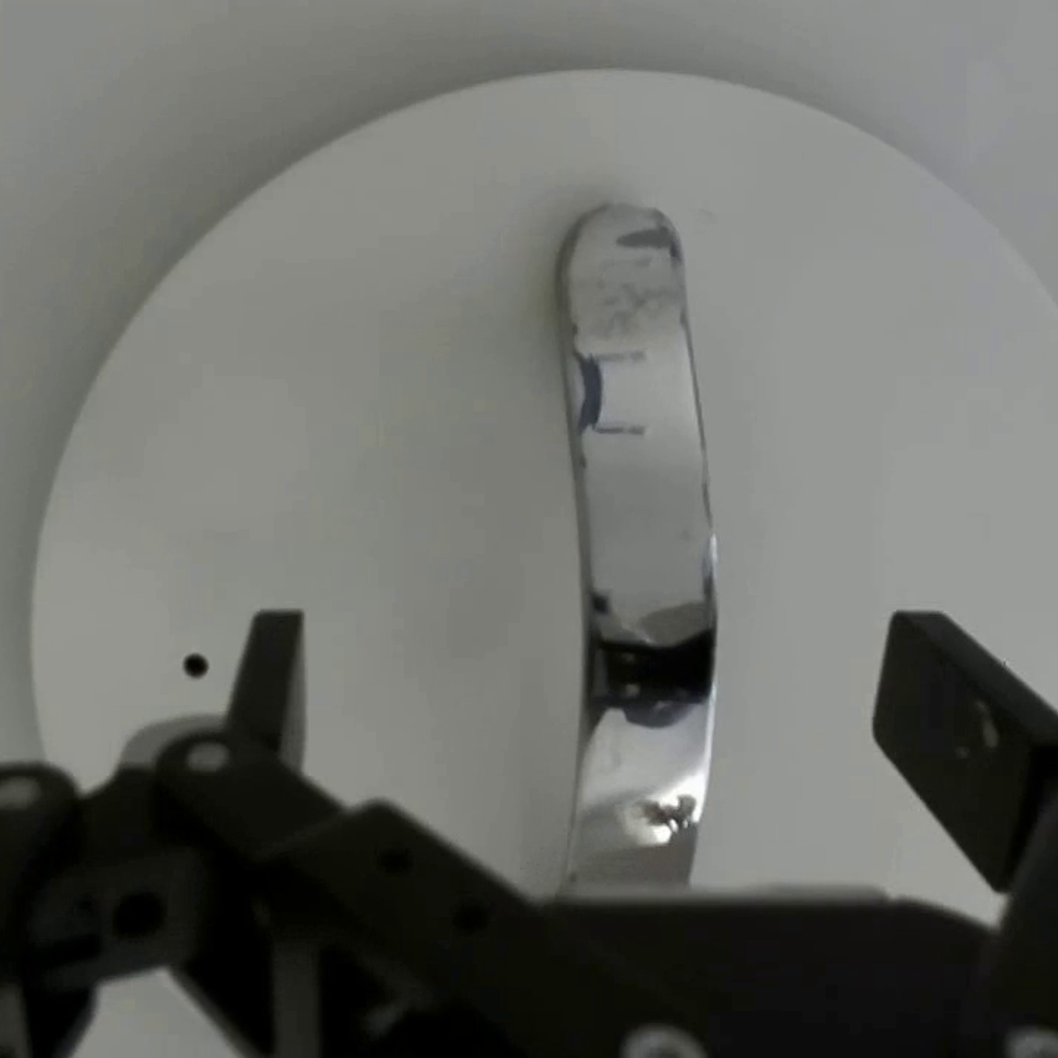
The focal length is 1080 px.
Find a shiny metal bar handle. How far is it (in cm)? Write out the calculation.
Pixel: (650, 553)
Edge pixels: (582, 546), (715, 544)
Size in pixels = √((715 - 582)² + (546 - 544)²) = 133 px
True size ≈ 2.1 cm
Depth = focal length × true size / size in pixels = 1080 × 2.1 / 133 = 17.1 cm
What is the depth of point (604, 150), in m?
0.183
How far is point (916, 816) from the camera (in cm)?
21.0
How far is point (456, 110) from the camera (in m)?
0.182
